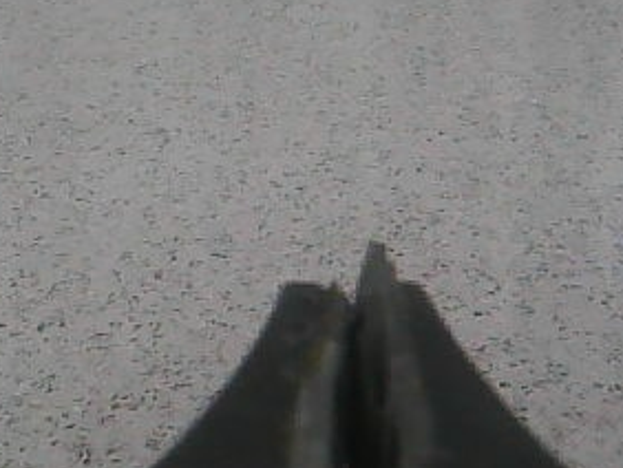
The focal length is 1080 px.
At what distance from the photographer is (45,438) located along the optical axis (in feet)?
1.12

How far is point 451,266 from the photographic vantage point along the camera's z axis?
0.40 metres

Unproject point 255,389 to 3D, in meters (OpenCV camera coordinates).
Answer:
(-0.005, 0.013, 0.096)

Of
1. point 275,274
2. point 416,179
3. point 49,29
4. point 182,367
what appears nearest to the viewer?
point 182,367

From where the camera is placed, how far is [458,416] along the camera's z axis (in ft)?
0.30

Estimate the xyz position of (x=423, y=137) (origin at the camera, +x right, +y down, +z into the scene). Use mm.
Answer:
(48, -41, 466)

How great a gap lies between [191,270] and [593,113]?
19.7 cm

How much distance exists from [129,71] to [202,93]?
0.150 feet

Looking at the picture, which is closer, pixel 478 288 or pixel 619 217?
pixel 478 288

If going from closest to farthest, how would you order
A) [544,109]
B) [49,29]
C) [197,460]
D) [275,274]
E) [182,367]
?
1. [197,460]
2. [182,367]
3. [275,274]
4. [544,109]
5. [49,29]

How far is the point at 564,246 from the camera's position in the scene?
40.1 cm

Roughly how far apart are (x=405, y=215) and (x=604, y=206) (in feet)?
0.26

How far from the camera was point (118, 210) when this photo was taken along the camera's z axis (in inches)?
17.09

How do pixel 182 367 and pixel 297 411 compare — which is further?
pixel 182 367

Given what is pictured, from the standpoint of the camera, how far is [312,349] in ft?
0.34

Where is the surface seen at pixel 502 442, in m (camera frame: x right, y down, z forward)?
(0.015, 0.016, 0.087)

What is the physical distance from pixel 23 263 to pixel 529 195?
195 mm

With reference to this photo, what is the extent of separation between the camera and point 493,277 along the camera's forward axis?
0.39 metres

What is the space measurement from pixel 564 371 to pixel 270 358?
0.865 feet

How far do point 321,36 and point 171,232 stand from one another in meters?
0.18

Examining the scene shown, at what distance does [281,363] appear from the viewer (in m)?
0.10

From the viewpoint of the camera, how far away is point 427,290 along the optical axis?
384 mm

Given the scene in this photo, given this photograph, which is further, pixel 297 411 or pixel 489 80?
pixel 489 80
